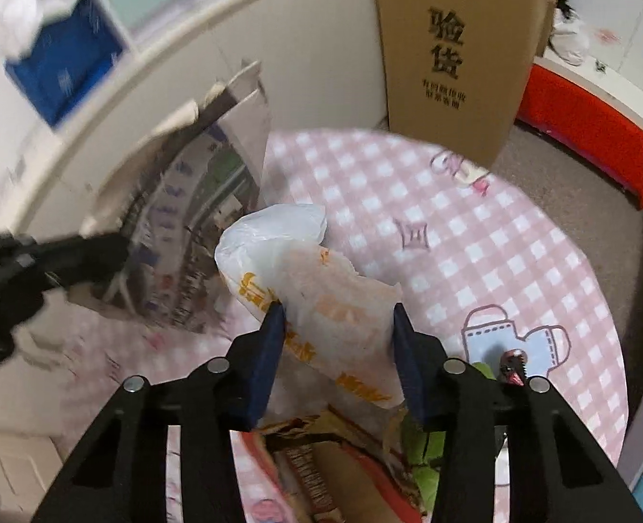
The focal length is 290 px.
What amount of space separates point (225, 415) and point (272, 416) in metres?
0.135

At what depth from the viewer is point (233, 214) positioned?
16.6 cm

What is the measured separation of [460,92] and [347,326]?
2.946ft

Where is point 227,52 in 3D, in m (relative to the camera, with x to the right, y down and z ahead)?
(-0.193, -0.402, 0.448)

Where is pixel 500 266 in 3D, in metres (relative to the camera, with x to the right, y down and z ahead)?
(0.127, 0.005, 0.183)

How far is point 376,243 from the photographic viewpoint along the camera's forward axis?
0.212 m

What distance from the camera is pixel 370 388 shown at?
11.2 centimetres

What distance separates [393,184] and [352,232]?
0.052 meters

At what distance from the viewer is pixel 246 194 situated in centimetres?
16.6

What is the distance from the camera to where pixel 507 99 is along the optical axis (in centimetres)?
61.0

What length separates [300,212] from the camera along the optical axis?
0.156m

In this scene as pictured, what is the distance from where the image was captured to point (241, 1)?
0.381 meters

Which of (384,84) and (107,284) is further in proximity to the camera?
(384,84)

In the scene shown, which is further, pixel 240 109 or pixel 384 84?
pixel 384 84

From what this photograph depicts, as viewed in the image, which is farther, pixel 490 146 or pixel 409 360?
pixel 490 146

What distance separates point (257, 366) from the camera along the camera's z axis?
84 mm

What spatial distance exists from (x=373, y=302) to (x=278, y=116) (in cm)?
68.4

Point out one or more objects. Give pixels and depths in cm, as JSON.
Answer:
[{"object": "green leaf-like scrap", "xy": [424, 444], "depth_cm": 13.0}, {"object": "newspaper", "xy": [202, 211], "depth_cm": 14.4}, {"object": "red-edged flattened carton", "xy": [336, 483], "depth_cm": 13.0}]
